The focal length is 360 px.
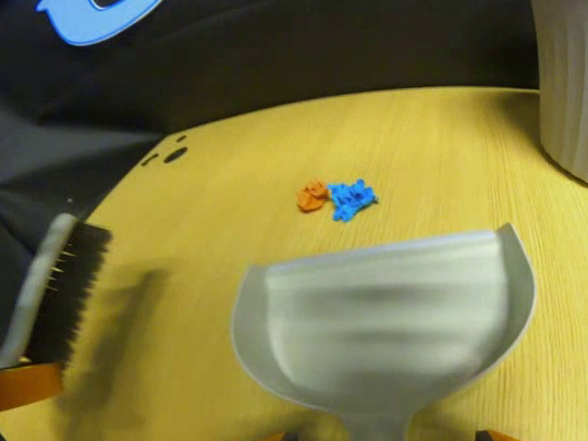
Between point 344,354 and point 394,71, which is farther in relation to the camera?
point 394,71

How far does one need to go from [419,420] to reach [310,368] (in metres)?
0.081

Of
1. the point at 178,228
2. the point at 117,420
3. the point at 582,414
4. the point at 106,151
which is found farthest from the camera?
the point at 106,151

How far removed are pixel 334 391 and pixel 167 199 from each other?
0.392 metres

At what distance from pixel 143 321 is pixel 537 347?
340 millimetres

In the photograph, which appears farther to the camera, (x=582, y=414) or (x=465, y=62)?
(x=465, y=62)

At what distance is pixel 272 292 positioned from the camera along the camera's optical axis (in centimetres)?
26.4

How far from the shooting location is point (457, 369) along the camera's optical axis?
17.0cm

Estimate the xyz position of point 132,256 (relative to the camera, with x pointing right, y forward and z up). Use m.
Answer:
(-0.208, 0.408, -0.039)

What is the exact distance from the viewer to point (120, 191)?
1.969ft

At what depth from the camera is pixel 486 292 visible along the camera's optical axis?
200mm

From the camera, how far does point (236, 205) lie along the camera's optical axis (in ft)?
1.313

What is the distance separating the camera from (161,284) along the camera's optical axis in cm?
34.3

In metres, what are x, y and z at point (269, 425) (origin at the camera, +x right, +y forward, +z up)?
(-0.024, 0.191, -0.147)

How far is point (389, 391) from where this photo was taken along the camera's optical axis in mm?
176

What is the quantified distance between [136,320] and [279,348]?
0.177 m

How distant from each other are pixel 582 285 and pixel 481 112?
12.93 inches

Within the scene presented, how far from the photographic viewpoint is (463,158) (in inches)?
13.37

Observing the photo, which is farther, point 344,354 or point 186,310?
point 186,310

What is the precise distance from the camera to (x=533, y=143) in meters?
0.329

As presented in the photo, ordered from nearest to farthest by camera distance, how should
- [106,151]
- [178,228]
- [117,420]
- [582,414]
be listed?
1. [582,414]
2. [117,420]
3. [178,228]
4. [106,151]

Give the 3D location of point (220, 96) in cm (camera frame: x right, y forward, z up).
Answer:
(-14.8, 61.0, 26.6)

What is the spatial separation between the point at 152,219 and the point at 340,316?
33.2 centimetres
